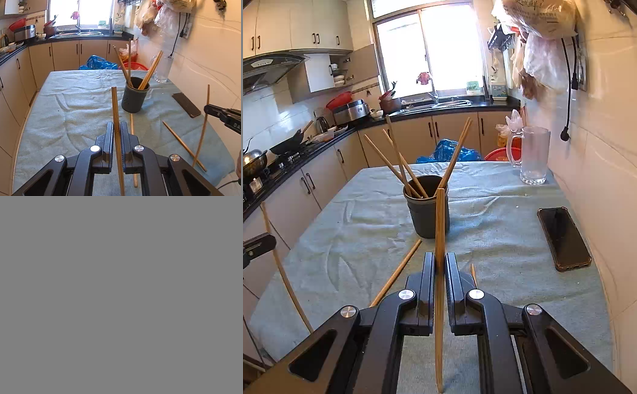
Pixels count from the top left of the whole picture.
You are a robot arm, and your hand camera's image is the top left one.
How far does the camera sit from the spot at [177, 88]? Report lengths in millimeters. 607mm
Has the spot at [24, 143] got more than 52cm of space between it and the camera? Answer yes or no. no
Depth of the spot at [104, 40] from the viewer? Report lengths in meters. 1.361m
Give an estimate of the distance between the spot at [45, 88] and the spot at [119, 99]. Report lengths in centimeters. 33.7cm
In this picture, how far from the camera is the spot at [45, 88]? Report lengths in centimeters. 44.1cm
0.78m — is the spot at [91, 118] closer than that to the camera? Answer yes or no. yes
